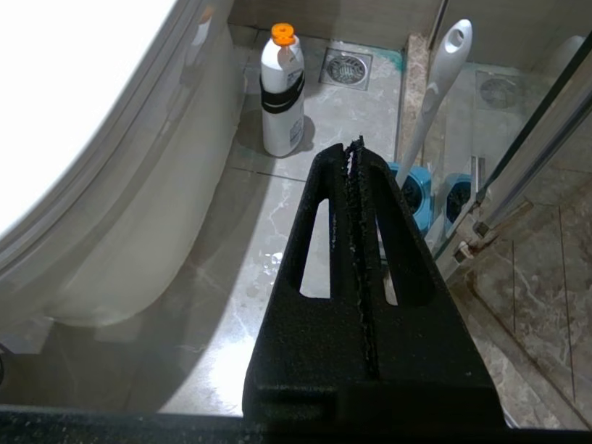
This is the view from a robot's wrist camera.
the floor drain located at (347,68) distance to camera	96.5 centimetres
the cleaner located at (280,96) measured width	6.8 centimetres
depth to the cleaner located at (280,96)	70.9 centimetres
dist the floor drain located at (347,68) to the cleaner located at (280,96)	30.4 centimetres
